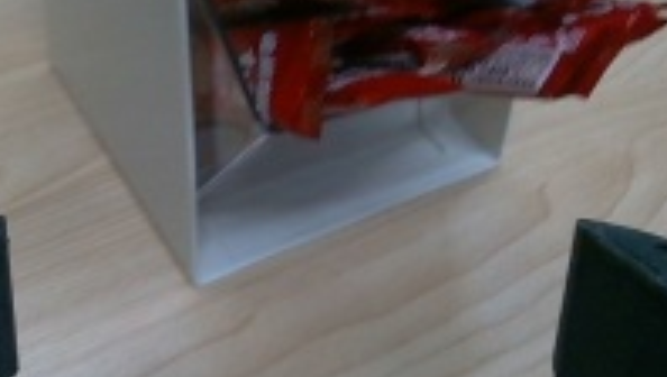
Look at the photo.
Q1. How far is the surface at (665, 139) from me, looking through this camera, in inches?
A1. 13.4

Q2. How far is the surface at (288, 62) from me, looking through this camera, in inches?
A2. 6.6

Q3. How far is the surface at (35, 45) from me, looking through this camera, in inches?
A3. 11.6

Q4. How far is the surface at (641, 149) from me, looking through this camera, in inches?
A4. 13.0

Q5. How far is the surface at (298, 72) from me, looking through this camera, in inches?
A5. 6.5

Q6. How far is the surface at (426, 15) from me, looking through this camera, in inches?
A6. 7.3

